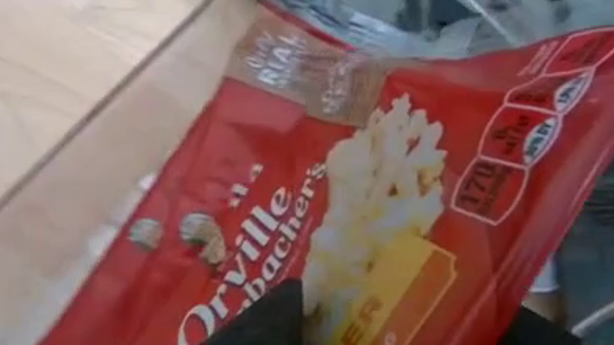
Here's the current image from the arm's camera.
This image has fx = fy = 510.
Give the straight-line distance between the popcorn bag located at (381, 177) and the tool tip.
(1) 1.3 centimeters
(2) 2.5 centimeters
(2) 2.5 centimeters
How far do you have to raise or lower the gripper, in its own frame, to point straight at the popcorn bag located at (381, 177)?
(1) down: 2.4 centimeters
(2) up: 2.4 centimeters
(2) up: 2.4 centimeters
